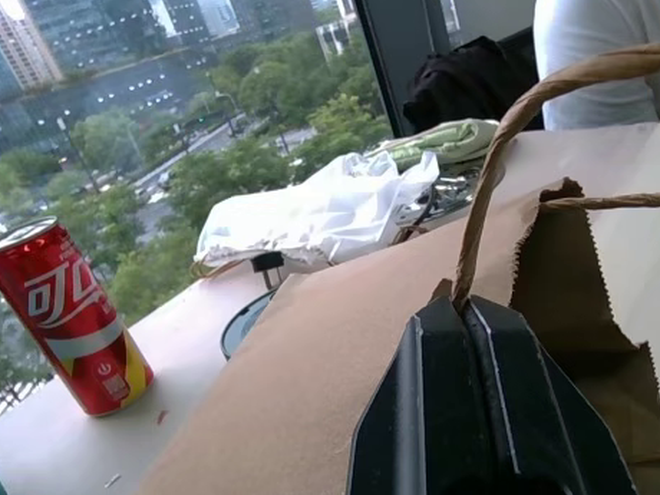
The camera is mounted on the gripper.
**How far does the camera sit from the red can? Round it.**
approximately 0.39 m

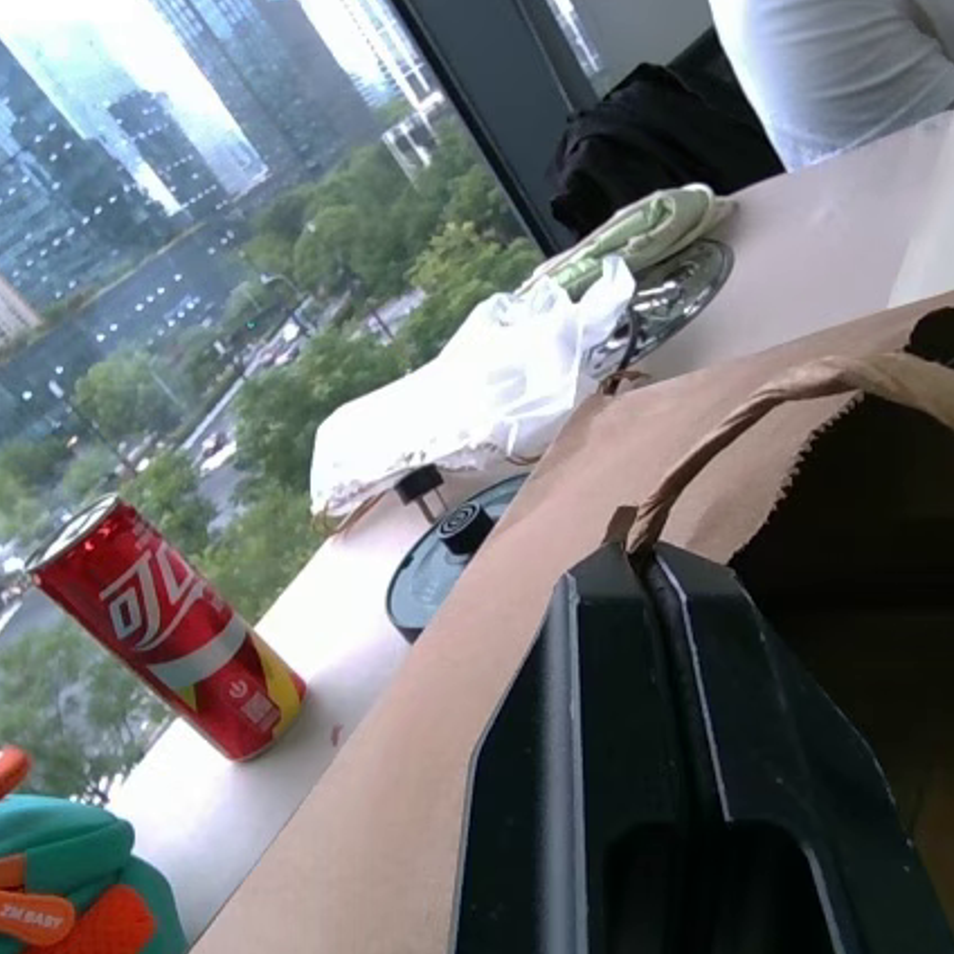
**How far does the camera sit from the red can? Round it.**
approximately 0.42 m

